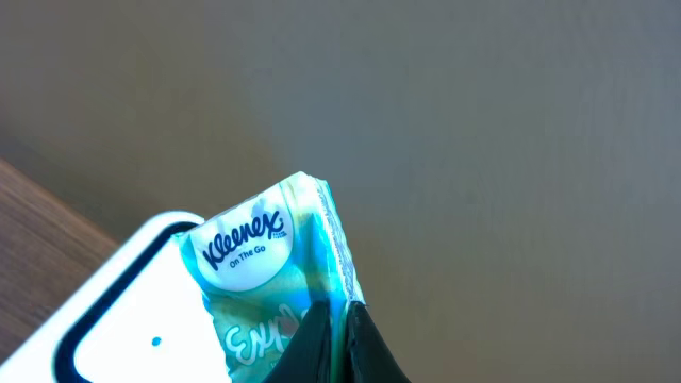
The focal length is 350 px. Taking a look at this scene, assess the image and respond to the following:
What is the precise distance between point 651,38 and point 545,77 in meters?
0.053

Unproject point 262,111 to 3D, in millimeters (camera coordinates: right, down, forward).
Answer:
(-46, -49, 213)

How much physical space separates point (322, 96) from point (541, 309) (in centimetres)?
22.7

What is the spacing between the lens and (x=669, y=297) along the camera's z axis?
24.7 centimetres

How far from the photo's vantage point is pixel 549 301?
0.258 m

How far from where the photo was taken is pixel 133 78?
0.208 m

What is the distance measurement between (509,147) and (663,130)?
0.087 m

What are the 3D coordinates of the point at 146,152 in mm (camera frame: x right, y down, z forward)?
(-127, -25, 229)

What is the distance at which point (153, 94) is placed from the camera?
21.2cm

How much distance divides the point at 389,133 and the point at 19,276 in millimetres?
225

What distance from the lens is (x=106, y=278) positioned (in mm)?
144

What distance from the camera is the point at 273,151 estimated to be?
0.735ft

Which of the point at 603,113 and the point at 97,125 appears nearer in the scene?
the point at 603,113

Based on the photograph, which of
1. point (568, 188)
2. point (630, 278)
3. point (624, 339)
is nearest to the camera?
point (568, 188)

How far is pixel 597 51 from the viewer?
7.36 inches

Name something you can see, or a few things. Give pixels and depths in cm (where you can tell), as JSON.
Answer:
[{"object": "teal Kleenex tissue pack", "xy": [255, 279]}, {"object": "white barcode scanner", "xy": [112, 314], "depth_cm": 13.9}]

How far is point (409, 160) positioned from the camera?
22.0cm

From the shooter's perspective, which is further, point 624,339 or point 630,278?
point 624,339
